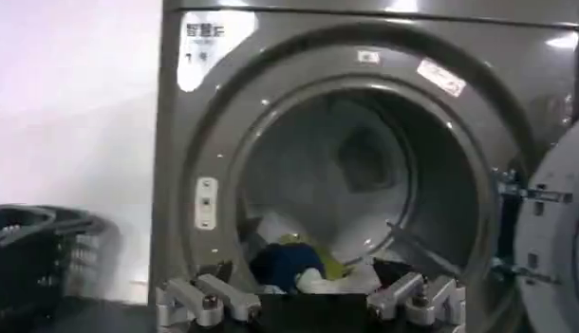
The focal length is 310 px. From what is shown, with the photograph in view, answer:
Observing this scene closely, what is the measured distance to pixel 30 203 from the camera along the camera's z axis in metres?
0.129

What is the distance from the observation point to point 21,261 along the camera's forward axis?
0.316 ft

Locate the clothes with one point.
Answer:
(299, 266)

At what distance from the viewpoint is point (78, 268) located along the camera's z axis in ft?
0.418

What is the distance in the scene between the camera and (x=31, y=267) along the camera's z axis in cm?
10.0

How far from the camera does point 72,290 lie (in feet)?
0.416
